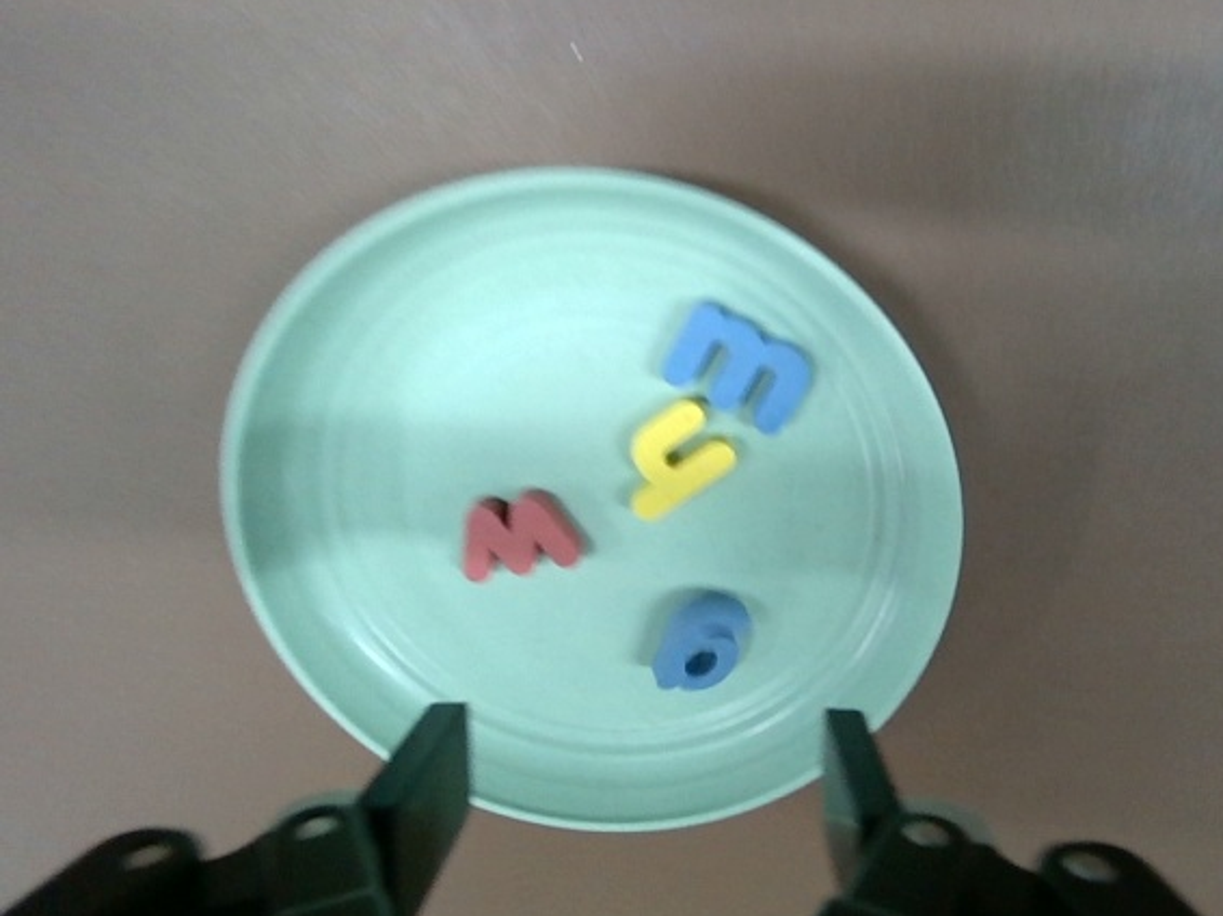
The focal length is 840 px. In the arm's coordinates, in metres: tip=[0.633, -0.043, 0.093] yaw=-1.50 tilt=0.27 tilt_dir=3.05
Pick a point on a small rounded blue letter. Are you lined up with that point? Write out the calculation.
Small rounded blue letter: pixel (701, 638)
Going straight down, the gripper lands at: (676, 551)
Error right in the image ≈ 0.007 m
Error up in the image ≈ -0.026 m
Image right, in the arm's axes = (cos(yaw), sin(yaw)) = (cos(-1.50), sin(-1.50)) = (0.071, -0.997)
Image up, in the arm's axes = (-sin(yaw), cos(yaw)) = (0.997, 0.071)
Move = error right · image right + error up · image up = 0.007 · (0.071, -0.997) + (-0.026) · (0.997, 0.071) = (-0.025, -0.009) m
Goal = tip + move = (0.633, -0.043) + (-0.025, -0.009) = (0.608, -0.052) m
Distance to move = √((-0.025)² + (-0.009)²) = 0.027 m
Lined up (within 0.02 m)? 0.027 ≥ 0.02, so no
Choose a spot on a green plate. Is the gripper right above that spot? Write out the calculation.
Green plate: pixel (327, 357)
Going straight down, the gripper lands at: (676, 551)
Error right in the image ≈ -0.092 m
Error up in the image ≈ 0.064 m
Image right, in the arm's axes = (cos(yaw), sin(yaw)) = (cos(-1.50), sin(-1.50)) = (0.071, -0.997)
Image up, in the arm's axes = (-sin(yaw), cos(yaw)) = (0.997, 0.071)
Move = error right · image right + error up · image up = -0.092 · (0.071, -0.997) + 0.064 · (0.997, 0.071) = (0.057, 0.096) m
Goal = tip + move = (0.633, -0.043) + (0.057, 0.096) = (0.690, 0.053) m
Distance to move = √(0.057² + 0.096²) = 0.112 m
Lined up (within 0.02 m)? 0.112 ≥ 0.02, so no
